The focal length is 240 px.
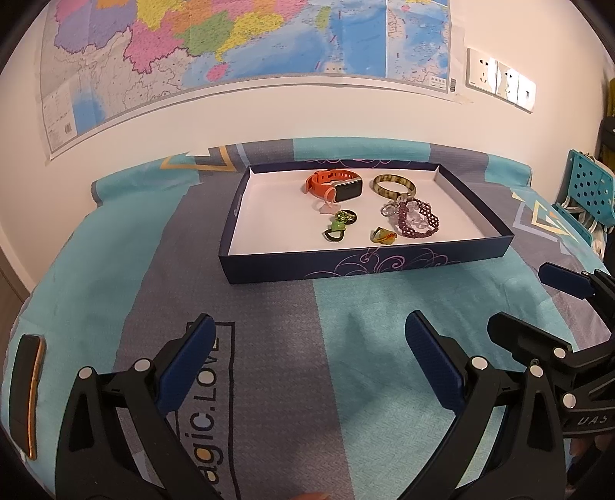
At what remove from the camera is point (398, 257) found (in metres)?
0.185

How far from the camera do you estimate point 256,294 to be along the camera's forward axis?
18.4 cm

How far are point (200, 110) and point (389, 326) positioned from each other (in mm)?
406

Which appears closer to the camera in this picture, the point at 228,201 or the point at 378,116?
the point at 228,201

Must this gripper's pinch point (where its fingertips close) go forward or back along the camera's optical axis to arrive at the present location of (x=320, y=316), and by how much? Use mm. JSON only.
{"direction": "forward", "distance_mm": 37}

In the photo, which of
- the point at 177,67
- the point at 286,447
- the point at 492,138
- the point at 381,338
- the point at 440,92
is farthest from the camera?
the point at 492,138

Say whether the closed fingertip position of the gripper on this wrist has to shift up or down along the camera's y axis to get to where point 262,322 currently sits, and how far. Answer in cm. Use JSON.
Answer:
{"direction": "down", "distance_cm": 2.0}

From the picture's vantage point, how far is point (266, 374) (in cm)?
13.3

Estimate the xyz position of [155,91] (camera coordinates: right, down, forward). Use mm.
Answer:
(-265, -269, 275)

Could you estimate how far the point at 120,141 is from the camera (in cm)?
31.4

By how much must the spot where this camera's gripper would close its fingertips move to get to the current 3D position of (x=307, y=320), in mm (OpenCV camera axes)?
(-1, 18, 34)

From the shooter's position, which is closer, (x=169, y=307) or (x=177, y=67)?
(x=169, y=307)

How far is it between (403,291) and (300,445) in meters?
0.139

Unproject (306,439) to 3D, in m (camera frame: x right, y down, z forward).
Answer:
(-0.002, 0.108, 0.101)

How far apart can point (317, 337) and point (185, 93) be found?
0.406 m

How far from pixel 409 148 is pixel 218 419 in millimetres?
453

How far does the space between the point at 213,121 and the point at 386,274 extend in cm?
35.3

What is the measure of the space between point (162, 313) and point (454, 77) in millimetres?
563

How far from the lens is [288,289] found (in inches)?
7.38

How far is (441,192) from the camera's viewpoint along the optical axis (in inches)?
12.25

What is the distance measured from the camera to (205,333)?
0.304 feet

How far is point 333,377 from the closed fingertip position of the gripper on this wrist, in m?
0.049

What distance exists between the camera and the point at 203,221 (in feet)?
0.857

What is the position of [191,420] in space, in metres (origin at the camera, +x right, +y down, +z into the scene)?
(-0.073, 0.107, 0.103)

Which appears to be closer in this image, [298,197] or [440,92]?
[298,197]

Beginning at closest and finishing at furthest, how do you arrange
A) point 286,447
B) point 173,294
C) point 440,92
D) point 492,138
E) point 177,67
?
point 286,447 → point 173,294 → point 177,67 → point 440,92 → point 492,138

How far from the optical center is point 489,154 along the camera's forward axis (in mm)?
393
